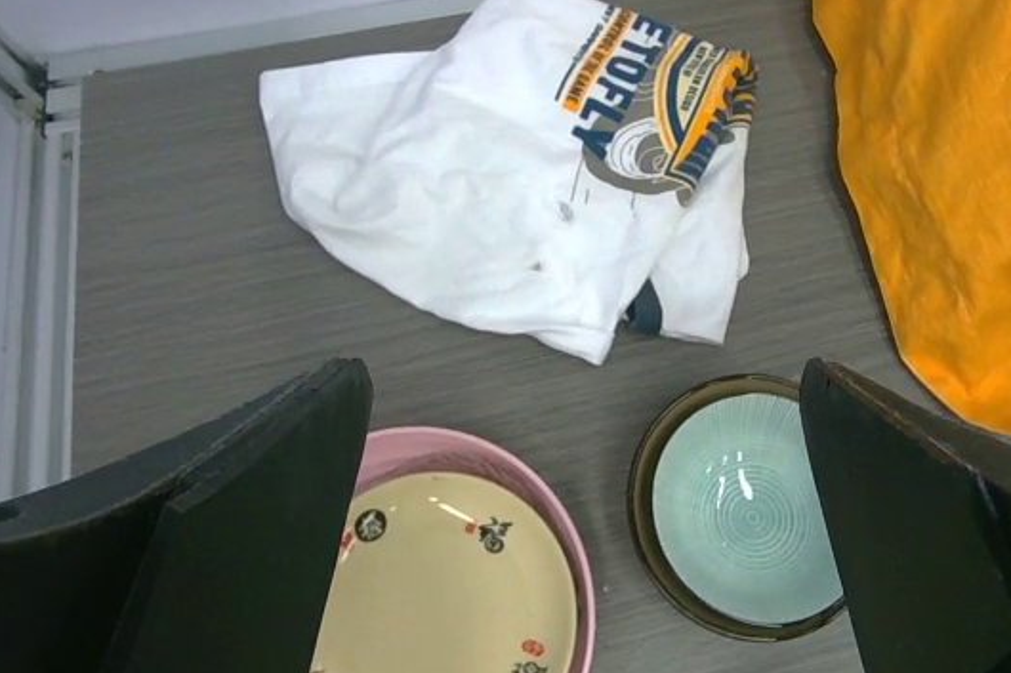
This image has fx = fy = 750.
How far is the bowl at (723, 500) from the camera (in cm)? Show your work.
Actual size: about 12.2 cm
Opposite edges: (698, 388), (754, 639)
Size in pixels = sqrt((754 - 698)^2 + (639 - 388)^2) = 257 px
Depth = focal length * actual size / size in pixels = 750 * 12.2 / 257 = 35.6 cm
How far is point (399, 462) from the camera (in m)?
0.415
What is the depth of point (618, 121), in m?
0.489
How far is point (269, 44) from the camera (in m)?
0.547
